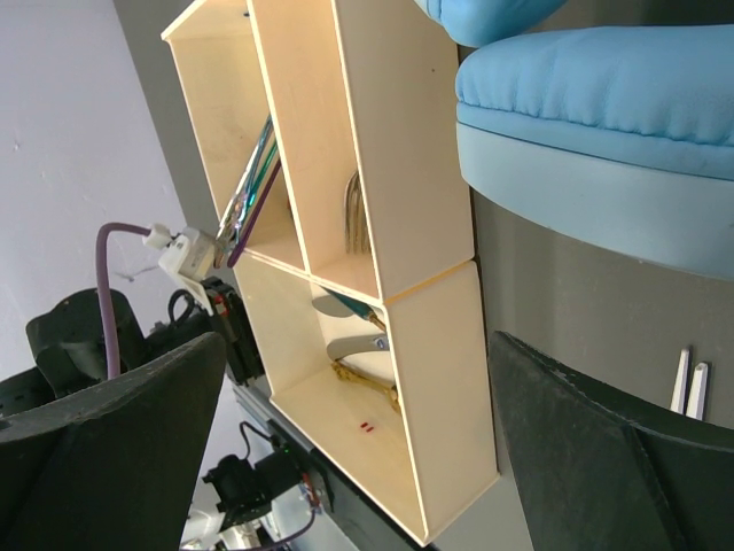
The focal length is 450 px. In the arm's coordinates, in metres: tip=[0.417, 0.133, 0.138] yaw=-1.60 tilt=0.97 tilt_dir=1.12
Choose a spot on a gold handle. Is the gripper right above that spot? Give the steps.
Gold handle: pixel (345, 373)
Where the gripper would land: (561, 246)
Error right in the image ≈ -0.176 m
Error up in the image ≈ -0.205 m
Image right, in the arm's axes = (cos(yaw), sin(yaw)) = (cos(-1.60), sin(-1.60)) = (-0.029, -1.000)
Image up, in the arm's axes = (-sin(yaw), cos(yaw)) = (1.000, -0.029)
Move = error right × image right + error up × image up = -0.176 × (-0.029, -1.000) + (-0.205) × (1.000, -0.029) = (-0.200, 0.182) m
New position = tip + move = (0.417, 0.133) + (-0.200, 0.182) = (0.217, 0.315) m
Length of the move = √((-0.200)² + 0.182²) = 0.270 m
Lined up (within 0.02 m)? 0.270 ≥ 0.02, so no
